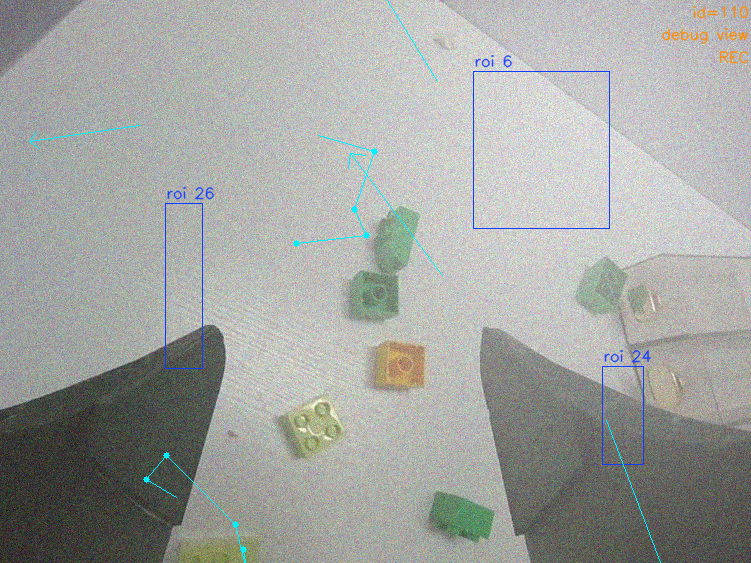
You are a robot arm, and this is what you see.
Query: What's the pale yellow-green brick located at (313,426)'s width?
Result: 3.3 cm.
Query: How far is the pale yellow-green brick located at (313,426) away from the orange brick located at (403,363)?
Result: 8.4 cm.
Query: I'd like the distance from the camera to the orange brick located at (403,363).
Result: 35.0 cm.
